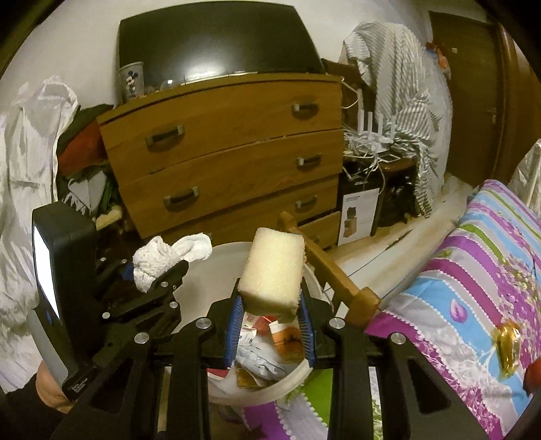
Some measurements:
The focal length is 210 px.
i need the depth for the surface at column 149, row 101
I need it in metres. Leave out the unit.

0.383

Need to know if the surface at column 274, row 265 is further from the camera than the surface at column 195, row 124. Answer yes or no.

no

the depth at the surface at column 221, row 139 (metres)? Leave out the unit.

0.536

how far away is the surface at column 259, row 293 from the camera in this shot
I need it in metres. Leave out the unit.

0.103

i need the depth for the surface at column 273, row 400
I need it in metres. Leave out the unit.

0.193

Along the viewing direction, how far away is the surface at column 156, row 357 (metres)? Leave out the unit.

0.062

What is the true 3D distance from the surface at column 274, row 265 to the surface at column 259, row 293 (metres)? Leave out the unit.

0.019

